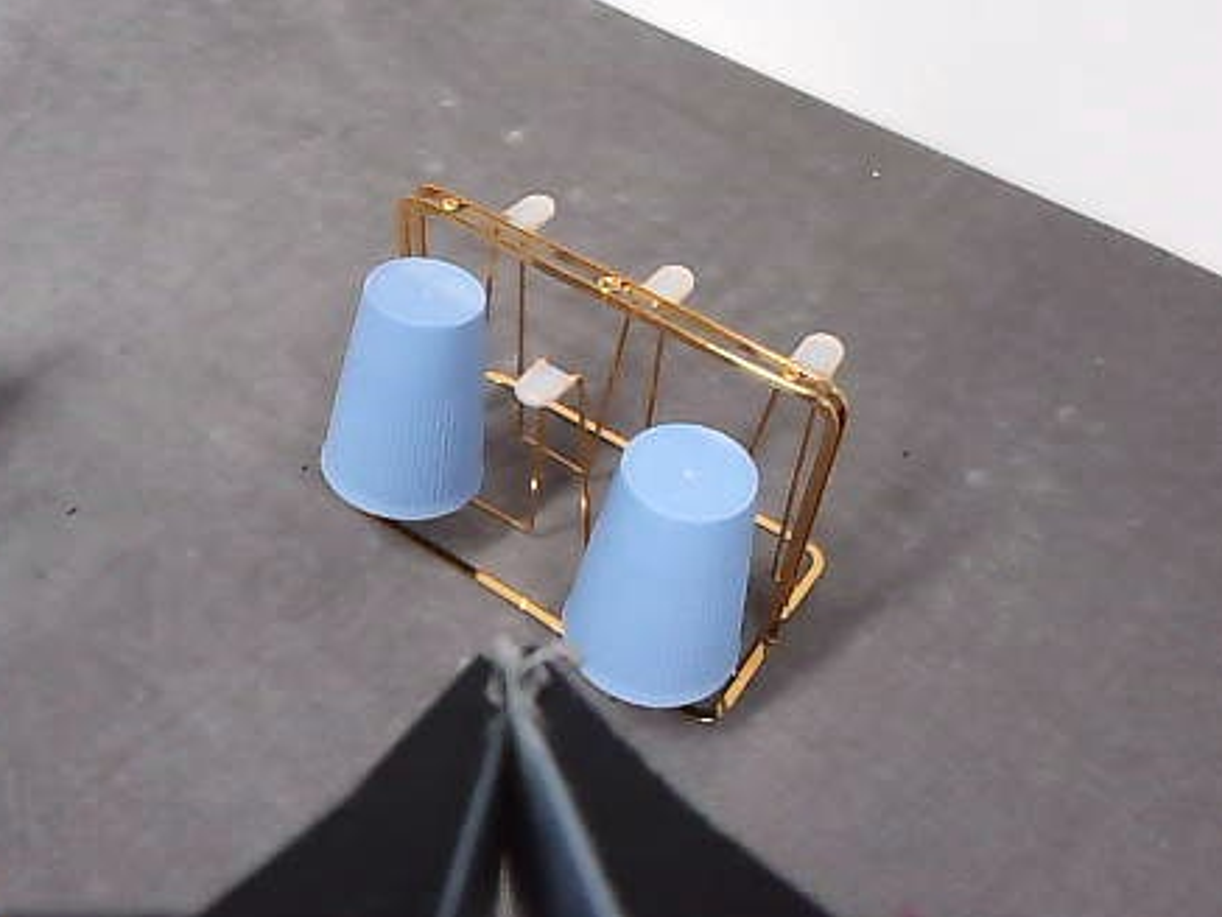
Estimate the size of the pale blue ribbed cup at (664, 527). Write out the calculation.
Real size: about 12.4 cm
Endpoints: (644, 702), (676, 424)
Size in pixels = sqrt((676 - 644)^2 + (702 - 424)^2) = 280 px
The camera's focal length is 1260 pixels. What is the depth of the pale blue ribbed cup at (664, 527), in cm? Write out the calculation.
Depth = focal length * real size / size in pixels = 1260 * 12.4 / 280 = 55.8 cm
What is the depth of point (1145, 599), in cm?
65.1
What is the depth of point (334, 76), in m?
0.921
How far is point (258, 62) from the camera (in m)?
0.926
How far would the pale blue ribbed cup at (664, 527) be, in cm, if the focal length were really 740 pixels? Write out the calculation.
Depth = focal length * real size / size in pixels = 740 * 12.4 / 280 = 32.8 cm
